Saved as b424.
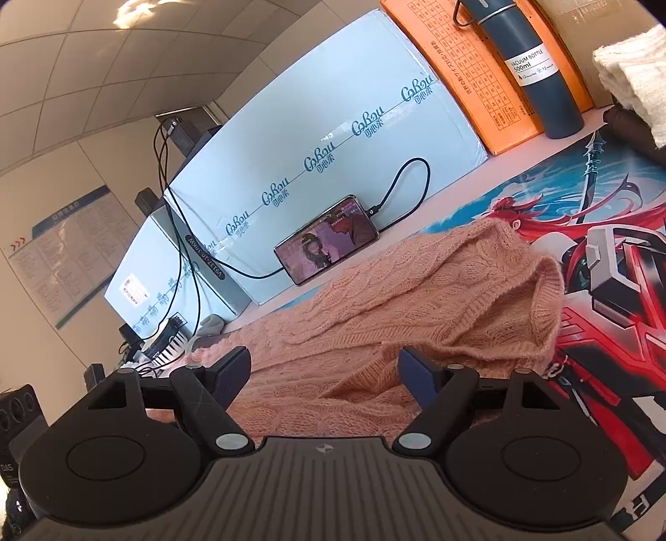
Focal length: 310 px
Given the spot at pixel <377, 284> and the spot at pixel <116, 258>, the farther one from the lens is the spot at pixel <116, 258>.
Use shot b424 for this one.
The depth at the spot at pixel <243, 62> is 131.4 in.
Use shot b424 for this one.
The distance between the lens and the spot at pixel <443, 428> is 2.4 in.
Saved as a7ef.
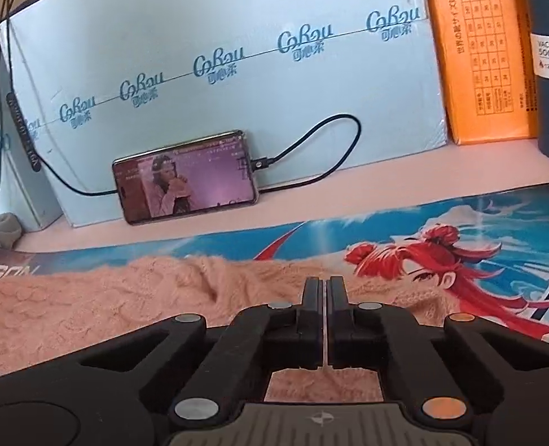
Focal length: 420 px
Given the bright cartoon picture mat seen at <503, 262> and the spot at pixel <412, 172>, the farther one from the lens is the spot at pixel <412, 172>.
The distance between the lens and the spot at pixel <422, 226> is 11.8 in.
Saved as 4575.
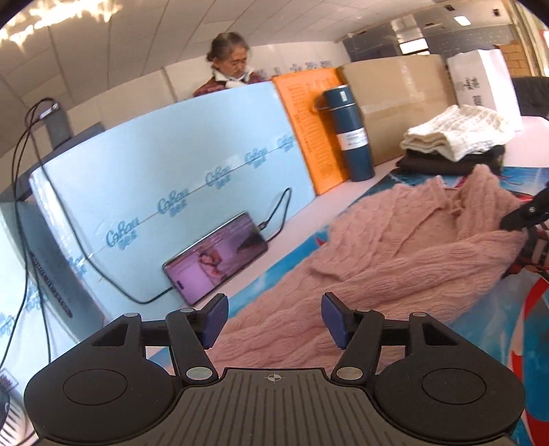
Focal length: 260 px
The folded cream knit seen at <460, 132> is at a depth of 13.4 in.
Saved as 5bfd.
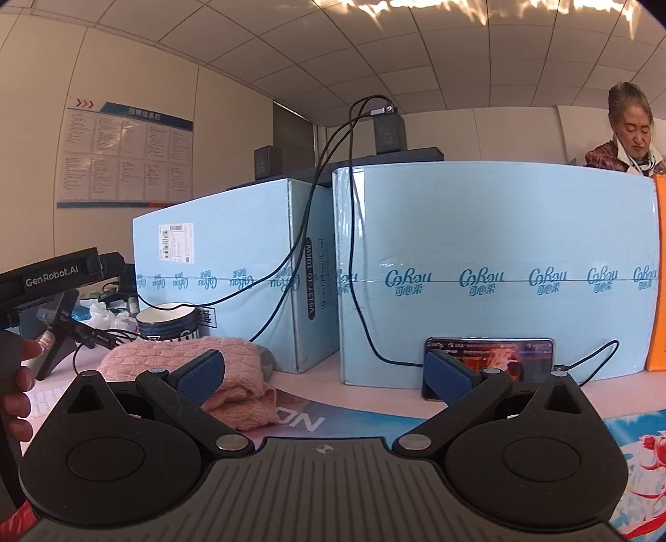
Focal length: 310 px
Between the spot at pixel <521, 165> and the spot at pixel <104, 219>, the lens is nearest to the spot at pixel <521, 165>.
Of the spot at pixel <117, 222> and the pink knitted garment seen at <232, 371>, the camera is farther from the spot at pixel <117, 222>.
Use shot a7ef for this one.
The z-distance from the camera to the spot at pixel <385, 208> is 13.4 in.
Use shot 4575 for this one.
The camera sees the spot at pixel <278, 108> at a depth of 18.7 in.
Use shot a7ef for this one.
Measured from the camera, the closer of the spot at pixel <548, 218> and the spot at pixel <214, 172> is the spot at pixel <548, 218>.
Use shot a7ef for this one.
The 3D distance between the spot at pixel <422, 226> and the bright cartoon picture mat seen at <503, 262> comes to 2.9 in.
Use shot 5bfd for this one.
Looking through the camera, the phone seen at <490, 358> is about 12.2 in away.
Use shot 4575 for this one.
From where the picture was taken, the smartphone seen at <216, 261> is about 14.6 in away.
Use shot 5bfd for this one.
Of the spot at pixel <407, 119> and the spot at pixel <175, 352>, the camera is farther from the spot at pixel <407, 119>.
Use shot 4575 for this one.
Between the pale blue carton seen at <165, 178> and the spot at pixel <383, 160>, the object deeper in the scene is the spot at pixel <383, 160>.
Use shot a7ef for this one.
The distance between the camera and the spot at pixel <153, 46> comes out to 15.2 in.
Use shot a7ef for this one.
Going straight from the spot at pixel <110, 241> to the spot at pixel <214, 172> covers 5.6 in.
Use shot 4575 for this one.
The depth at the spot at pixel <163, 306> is 13.2 in.
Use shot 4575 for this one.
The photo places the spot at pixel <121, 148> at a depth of 11.2 in.
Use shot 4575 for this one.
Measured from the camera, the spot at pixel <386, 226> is 12.0 in away.
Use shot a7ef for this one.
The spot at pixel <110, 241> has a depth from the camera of 17.4 in.
